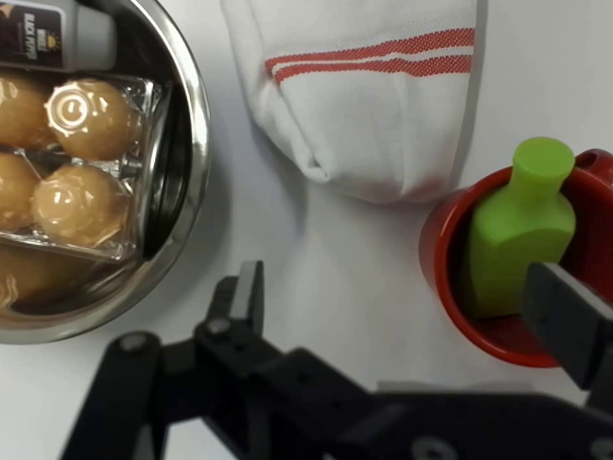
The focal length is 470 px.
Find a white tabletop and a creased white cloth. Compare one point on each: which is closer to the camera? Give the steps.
White tabletop: at (340, 292), depth ≈ 30.0 cm
Creased white cloth: at (367, 112), depth ≈ 24.8 cm
Depths: 24.8 < 30.0
Closer to the camera: creased white cloth
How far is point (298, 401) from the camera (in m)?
0.086
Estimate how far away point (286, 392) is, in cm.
8.8
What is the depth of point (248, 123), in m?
0.302
